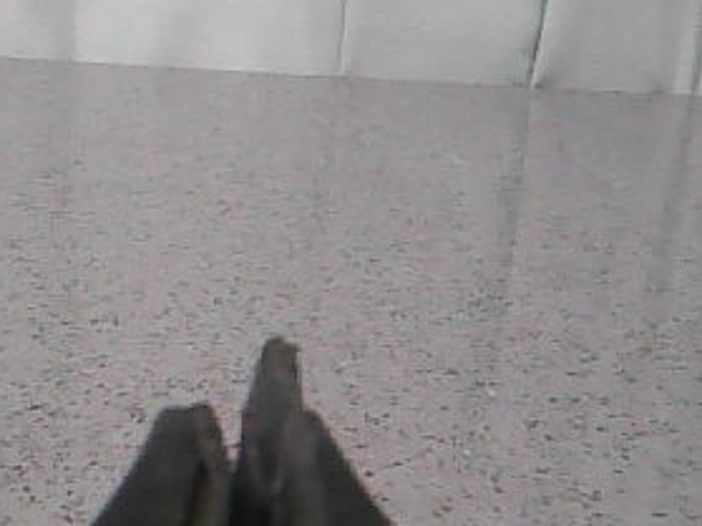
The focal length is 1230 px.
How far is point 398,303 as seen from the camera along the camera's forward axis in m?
0.429

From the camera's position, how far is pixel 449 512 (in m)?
0.309

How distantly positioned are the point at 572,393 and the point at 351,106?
0.338 m

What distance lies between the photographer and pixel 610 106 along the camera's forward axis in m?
0.729

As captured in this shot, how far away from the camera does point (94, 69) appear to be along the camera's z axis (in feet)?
2.356

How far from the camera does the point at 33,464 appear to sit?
0.310 meters

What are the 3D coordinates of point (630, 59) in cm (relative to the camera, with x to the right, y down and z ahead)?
(16.9, -12.4, 76.2)

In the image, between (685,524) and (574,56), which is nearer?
(685,524)

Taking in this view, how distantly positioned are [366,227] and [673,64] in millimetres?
346

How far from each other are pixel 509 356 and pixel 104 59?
0.422 m

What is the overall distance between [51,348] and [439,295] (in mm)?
139

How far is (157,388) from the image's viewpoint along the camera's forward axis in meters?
0.354

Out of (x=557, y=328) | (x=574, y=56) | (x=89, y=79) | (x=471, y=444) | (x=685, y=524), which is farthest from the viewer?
(x=574, y=56)

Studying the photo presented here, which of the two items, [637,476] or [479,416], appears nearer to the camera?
[637,476]

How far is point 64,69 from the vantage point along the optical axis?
71.3cm

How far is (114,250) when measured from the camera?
0.450 meters

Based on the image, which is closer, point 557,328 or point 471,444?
point 471,444

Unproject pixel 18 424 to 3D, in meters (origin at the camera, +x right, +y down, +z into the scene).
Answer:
(-0.089, 0.043, 0.328)

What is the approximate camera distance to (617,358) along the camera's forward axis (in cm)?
40.3

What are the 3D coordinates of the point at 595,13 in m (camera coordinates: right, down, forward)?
(0.145, -0.149, 0.748)

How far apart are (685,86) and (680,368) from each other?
1.353 feet

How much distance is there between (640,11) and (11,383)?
518 millimetres

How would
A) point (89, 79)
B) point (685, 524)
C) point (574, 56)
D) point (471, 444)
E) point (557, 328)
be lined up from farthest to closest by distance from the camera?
point (574, 56)
point (89, 79)
point (557, 328)
point (471, 444)
point (685, 524)
